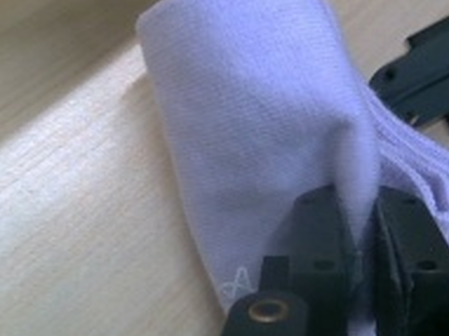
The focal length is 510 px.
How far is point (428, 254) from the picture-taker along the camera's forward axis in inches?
2.81

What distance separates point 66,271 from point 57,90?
0.042 m

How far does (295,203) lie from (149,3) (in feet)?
0.247

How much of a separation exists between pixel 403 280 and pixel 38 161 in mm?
87

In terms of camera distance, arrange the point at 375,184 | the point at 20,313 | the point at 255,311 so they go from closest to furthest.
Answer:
the point at 255,311, the point at 375,184, the point at 20,313

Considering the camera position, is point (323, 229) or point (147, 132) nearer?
point (323, 229)

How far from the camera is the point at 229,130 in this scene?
0.086 meters

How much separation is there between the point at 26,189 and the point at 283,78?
0.224 feet

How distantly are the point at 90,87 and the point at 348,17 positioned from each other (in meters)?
0.080

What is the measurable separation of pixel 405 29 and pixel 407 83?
5.2cm

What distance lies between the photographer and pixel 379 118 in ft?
0.326

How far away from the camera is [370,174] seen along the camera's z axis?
0.087 meters

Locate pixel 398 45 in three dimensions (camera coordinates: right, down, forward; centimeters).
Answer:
(5.6, -4.0, 16.1)

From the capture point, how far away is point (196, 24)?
82mm

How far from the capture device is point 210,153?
89 millimetres

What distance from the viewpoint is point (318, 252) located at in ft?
0.241

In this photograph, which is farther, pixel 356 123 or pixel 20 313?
pixel 20 313

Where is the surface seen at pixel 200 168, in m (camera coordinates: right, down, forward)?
(-0.004, 0.000, 0.092)

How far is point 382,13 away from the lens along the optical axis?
16.1 cm

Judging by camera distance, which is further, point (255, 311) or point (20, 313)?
point (20, 313)

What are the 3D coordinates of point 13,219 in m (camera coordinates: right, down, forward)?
(-0.045, 0.011, 0.119)

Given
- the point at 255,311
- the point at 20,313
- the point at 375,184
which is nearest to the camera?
the point at 255,311

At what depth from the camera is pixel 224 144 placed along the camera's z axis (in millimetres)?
87
